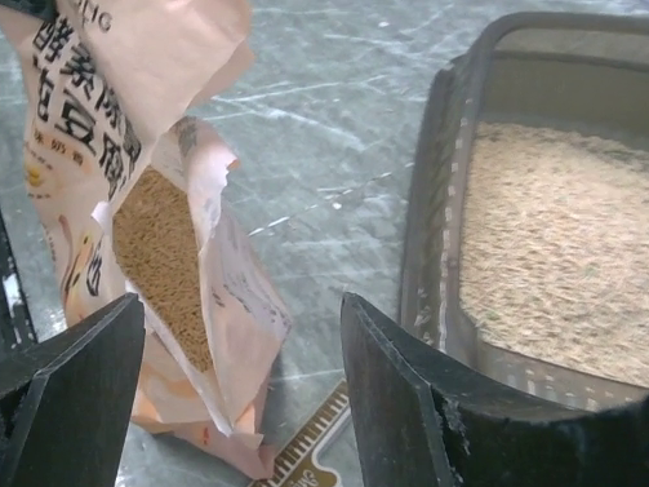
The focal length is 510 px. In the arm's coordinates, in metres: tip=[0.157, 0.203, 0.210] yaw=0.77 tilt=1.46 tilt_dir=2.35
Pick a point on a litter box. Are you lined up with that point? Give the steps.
Litter box: pixel (565, 71)
Spot straight below the gripper: (270, 449)
Gap right in the image ≈ 0.245 m
Gap up in the image ≈ 0.277 m
Image right, in the arm's axes = (cos(yaw), sin(yaw)) = (cos(0.77), sin(0.77)) = (0.718, 0.696)
Image up, in the arm's axes = (-sin(yaw), cos(yaw)) = (-0.696, 0.718)
Move = gap right × image right + gap up × image up = 0.245 × (0.718, 0.696) + 0.277 × (-0.696, 0.718) = (-0.017, 0.369) m
Target = tip + move = (0.157, 0.203) + (-0.017, 0.369) = (0.140, 0.572) m
Length of the move = √((-0.017)² + 0.369²) = 0.369 m
Lined up (within 0.02 m)? 0.369 ≥ 0.02, so no
